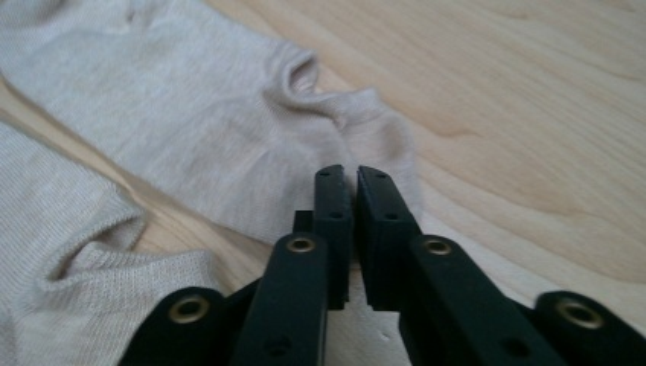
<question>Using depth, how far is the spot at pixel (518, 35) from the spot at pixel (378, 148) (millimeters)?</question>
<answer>about 122 millimetres</answer>
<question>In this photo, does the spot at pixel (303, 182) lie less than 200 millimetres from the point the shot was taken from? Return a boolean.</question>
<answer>true</answer>
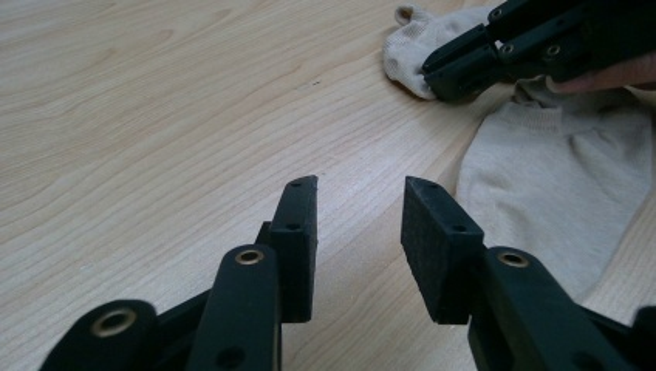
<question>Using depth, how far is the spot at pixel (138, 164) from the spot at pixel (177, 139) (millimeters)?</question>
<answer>about 24 millimetres</answer>
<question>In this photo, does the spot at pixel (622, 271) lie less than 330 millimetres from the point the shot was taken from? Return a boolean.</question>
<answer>true</answer>
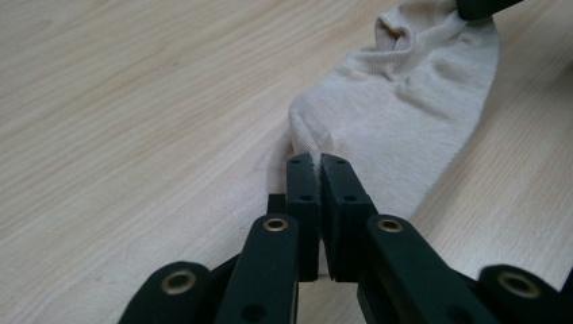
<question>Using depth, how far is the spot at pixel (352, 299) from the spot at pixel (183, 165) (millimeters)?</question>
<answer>about 109 millimetres</answer>
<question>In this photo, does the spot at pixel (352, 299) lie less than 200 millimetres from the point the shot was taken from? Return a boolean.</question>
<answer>true</answer>
